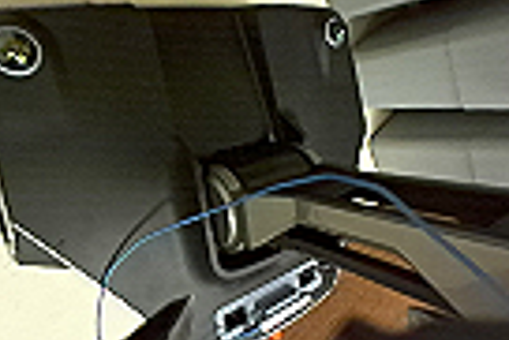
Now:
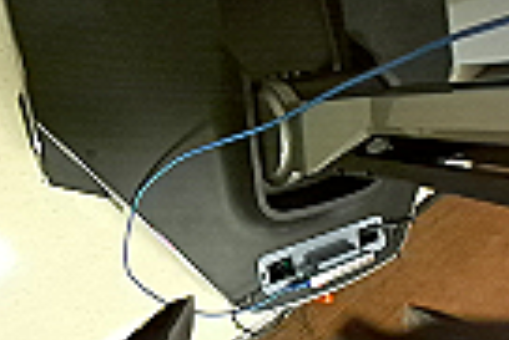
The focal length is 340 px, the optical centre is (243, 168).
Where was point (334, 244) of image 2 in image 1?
[280, 289]
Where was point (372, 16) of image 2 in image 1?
[298, 95]
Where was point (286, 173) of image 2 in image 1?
[234, 244]
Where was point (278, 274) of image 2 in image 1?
[232, 323]
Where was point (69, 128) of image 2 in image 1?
[40, 223]
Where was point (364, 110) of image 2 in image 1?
[291, 206]
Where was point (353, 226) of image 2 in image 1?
[295, 270]
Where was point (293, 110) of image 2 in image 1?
[237, 199]
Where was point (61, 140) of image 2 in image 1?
[33, 233]
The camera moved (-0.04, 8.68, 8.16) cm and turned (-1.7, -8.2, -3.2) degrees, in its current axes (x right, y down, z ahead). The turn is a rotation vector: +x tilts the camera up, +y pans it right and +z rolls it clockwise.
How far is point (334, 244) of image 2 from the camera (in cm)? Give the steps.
In image 1: (280, 289)
Lens distortion: small
Corrected for the turn = (280, 289) rotated by (1.7, 8.2, 3.2) degrees = (323, 284)
Parallax in y = 284 - 244 = 40 px
Pixels from centre = 284 - 168 = 116 px
Depth = (focal length × move down - pixels from centre × move ahead) / parallax = (340 × 8.68 - 116 × 8.16) / 40 = (2951.2 - 946.56) / 40 = 2004.64 / 40 = 50.1 cm
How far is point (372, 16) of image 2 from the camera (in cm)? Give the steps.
In image 1: (298, 95)
Lens distortion: small
Corrected for the turn = (298, 95) rotated by (1.7, 8.2, 3.2) degrees = (355, 86)
Parallax in y = 86 - 16 = 70 px
Pixels from centre = 86 - 168 = -82 px
Depth = (focal length × move down - pixels from centre × move ahead) / parallax = (340 × 8.68 - (-82) × 8.16) / 70 = (2951.2 - (-669.12)) / 70 = 3620.32 / 70 = 51.7 cm
